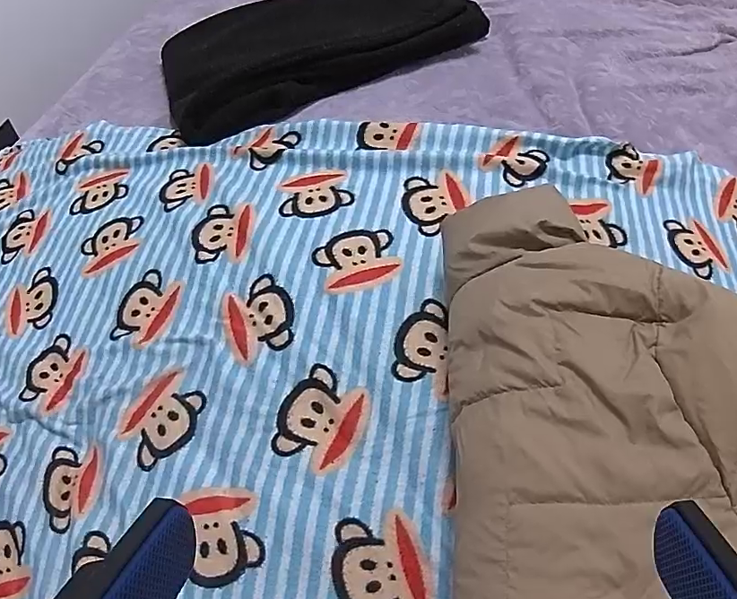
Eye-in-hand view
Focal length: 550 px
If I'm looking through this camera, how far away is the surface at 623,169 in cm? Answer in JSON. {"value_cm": 56.5}
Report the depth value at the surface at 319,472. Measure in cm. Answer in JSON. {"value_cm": 39.0}
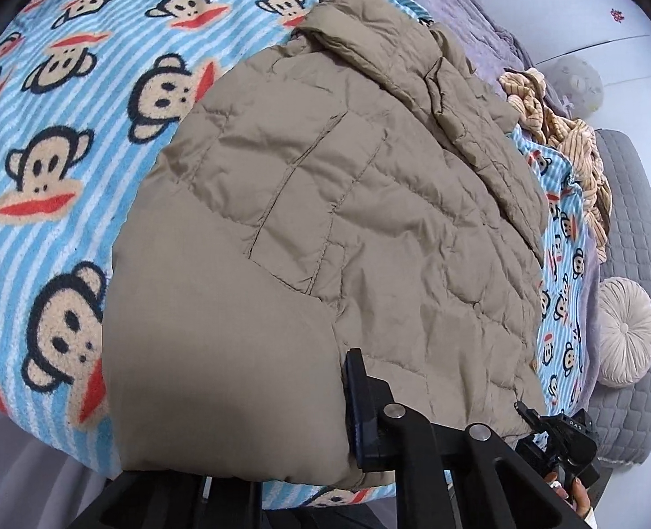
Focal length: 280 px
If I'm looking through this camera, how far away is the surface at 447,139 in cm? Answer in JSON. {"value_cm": 26.6}
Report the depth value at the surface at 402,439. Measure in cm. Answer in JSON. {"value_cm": 6.1}
